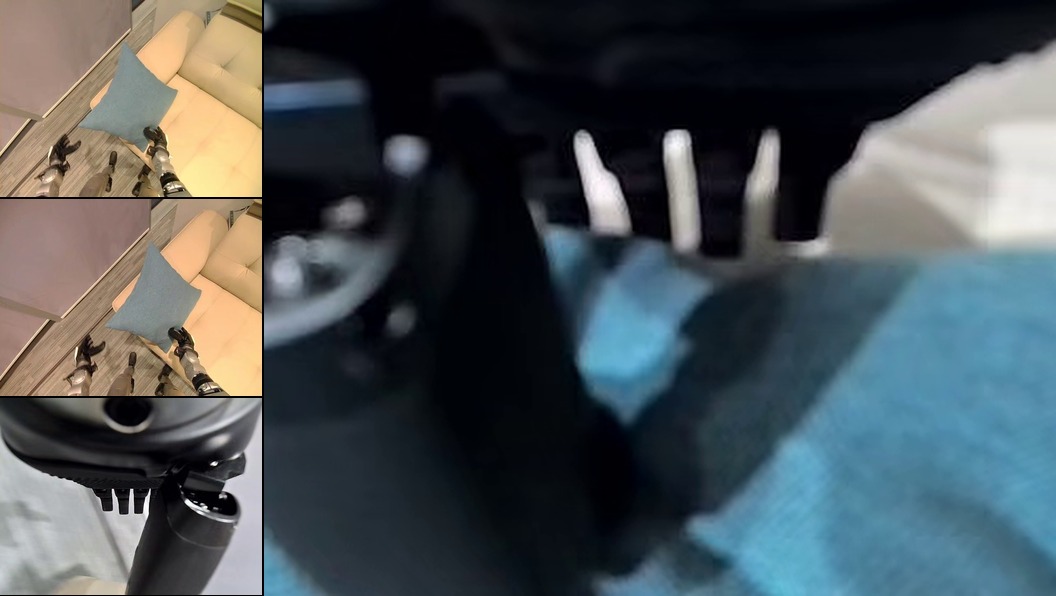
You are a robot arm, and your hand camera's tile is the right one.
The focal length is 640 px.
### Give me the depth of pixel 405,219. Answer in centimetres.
roughly 6.8 centimetres

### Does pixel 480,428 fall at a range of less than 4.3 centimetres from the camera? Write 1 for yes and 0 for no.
0

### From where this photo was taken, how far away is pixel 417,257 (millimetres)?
roughly 68 millimetres

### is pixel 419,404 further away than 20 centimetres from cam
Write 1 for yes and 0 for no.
0

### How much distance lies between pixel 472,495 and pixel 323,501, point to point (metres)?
roughly 0.015 metres

